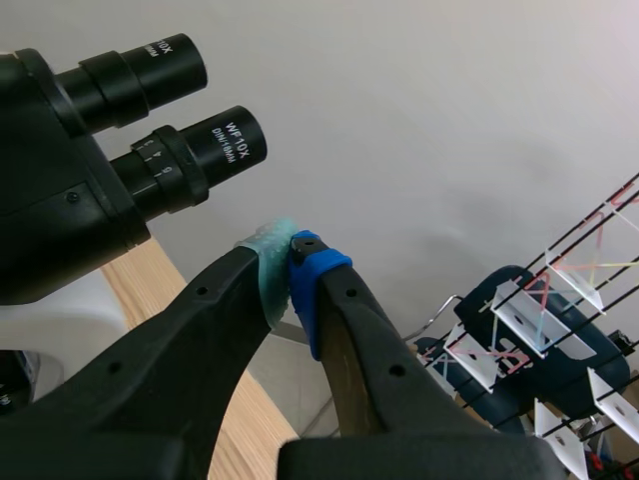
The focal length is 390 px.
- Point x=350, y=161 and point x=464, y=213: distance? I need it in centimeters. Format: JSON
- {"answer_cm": 37.9}
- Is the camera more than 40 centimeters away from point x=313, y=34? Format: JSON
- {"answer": true}
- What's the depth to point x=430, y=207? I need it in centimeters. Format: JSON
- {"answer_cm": 114.8}
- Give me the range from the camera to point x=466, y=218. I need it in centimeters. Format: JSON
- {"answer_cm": 116.3}
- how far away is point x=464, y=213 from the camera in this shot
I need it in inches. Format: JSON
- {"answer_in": 45.4}
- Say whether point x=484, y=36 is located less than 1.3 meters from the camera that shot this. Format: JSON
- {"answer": true}
